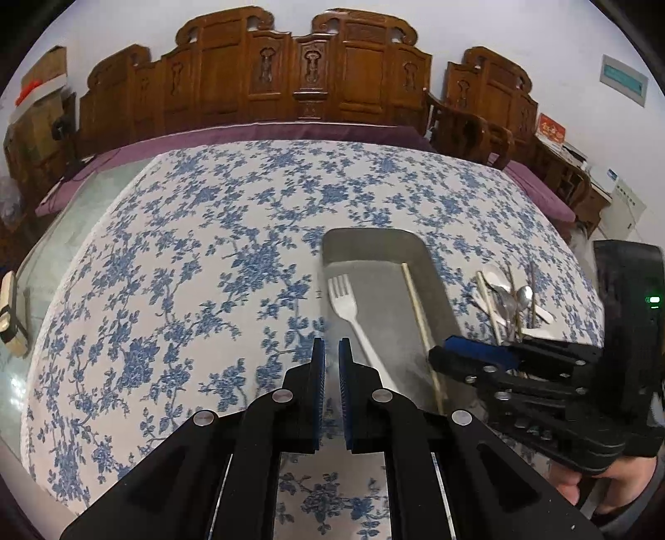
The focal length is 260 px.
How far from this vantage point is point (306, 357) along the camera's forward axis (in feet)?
0.80

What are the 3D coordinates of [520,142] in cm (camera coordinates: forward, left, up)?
(109.1, -118.3, 87.8)

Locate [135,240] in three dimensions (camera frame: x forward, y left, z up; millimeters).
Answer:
(321, 320, 69)

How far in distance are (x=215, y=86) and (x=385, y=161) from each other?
1.04 m

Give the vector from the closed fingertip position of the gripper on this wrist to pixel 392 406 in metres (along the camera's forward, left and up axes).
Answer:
(-0.057, -0.020, -0.005)

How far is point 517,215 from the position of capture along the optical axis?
1.571 ft

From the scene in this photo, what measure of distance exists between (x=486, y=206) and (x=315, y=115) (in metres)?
0.96

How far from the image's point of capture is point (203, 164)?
0.48 meters

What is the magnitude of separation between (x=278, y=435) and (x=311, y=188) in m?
0.42

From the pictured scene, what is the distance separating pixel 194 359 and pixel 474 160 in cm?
94.5

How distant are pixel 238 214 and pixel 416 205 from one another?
0.31 m

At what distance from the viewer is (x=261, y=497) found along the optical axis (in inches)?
1.61

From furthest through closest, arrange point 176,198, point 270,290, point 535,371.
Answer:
point 176,198, point 270,290, point 535,371

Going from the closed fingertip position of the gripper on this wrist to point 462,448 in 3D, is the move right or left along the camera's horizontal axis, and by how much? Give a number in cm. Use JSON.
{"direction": "right", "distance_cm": 3.6}

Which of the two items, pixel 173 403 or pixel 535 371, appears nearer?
pixel 535 371

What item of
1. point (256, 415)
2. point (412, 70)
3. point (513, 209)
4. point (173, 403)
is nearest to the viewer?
point (256, 415)

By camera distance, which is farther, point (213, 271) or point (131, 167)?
point (131, 167)

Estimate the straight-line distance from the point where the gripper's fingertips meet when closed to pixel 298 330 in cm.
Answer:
13.5

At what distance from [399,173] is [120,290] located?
561 mm

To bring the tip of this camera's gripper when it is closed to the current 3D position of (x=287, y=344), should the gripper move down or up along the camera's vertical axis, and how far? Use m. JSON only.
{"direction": "down", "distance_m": 0.027}

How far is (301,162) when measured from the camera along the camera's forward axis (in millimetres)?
499

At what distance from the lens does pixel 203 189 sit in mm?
416

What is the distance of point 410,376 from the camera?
23.6 cm

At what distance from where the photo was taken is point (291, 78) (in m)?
0.92

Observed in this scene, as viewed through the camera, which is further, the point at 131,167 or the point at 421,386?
the point at 131,167

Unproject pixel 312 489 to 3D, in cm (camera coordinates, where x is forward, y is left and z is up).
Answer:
(16.3, 1.7, -17.4)

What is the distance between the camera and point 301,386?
88mm
